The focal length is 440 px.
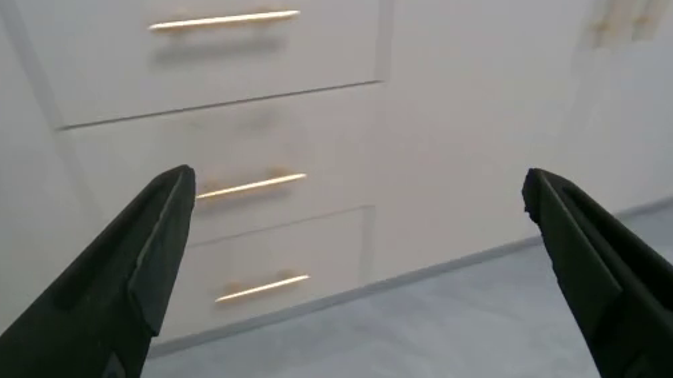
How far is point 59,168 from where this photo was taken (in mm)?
507

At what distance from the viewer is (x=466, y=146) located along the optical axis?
74.6cm

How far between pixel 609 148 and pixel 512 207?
243 millimetres

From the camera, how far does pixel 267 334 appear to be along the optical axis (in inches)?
33.06

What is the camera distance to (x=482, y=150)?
2.519ft

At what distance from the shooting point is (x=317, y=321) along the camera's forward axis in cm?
86.4

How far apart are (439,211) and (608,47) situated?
15.42 inches

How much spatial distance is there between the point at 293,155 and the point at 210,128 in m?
0.127

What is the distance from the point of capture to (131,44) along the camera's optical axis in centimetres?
45.5

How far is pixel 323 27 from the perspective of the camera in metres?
0.521

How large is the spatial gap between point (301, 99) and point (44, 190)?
33.2 centimetres

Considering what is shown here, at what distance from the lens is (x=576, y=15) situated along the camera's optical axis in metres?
0.652

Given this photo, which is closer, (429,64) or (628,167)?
(429,64)

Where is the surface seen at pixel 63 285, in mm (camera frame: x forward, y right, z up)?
(91, -58, -20)

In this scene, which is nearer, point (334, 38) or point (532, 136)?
point (334, 38)

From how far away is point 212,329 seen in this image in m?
0.851

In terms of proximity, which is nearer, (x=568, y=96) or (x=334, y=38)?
(x=334, y=38)

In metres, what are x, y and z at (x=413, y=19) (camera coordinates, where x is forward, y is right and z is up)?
(0.557, 0.097, 0.216)

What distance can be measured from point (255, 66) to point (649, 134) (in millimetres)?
880

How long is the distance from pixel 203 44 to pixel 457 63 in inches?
13.85

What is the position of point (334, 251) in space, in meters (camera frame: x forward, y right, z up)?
(0.802, -0.005, -0.115)
